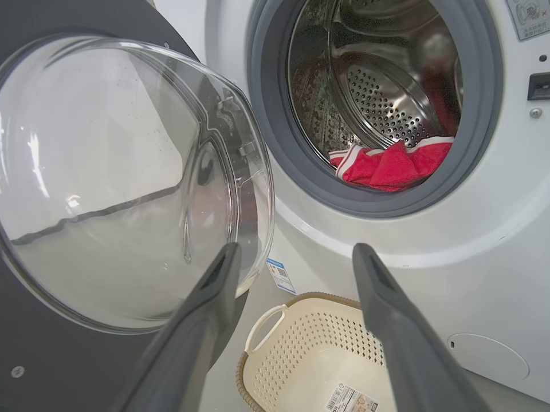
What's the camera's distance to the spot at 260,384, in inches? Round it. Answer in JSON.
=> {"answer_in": 18}
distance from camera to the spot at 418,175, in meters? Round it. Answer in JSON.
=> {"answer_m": 0.37}
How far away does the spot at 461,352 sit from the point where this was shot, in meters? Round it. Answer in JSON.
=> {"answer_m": 0.41}
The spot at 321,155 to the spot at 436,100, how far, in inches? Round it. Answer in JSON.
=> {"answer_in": 12}
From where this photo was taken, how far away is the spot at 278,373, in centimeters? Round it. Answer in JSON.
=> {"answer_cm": 50}
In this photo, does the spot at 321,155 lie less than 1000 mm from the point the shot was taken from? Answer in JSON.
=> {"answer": true}
